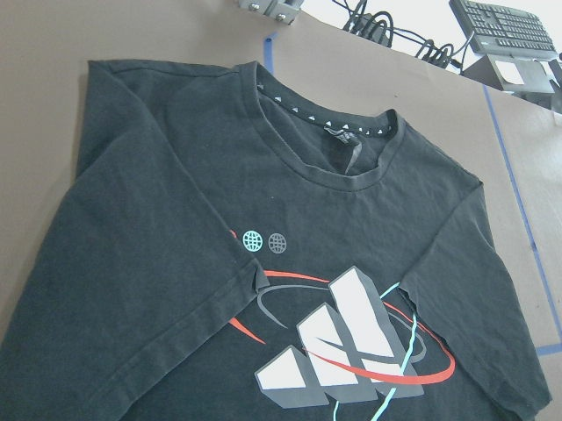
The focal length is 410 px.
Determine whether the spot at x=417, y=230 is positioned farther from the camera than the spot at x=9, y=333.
yes
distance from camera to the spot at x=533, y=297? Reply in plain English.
The spot at x=533, y=297 sits 52.4 cm from the camera.
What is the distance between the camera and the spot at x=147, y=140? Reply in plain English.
In camera coordinates, the spot at x=147, y=140 has a depth of 31.8 cm.
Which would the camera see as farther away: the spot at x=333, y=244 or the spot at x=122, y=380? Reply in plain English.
For the spot at x=333, y=244 versus the spot at x=122, y=380, the deeper object is the spot at x=333, y=244.
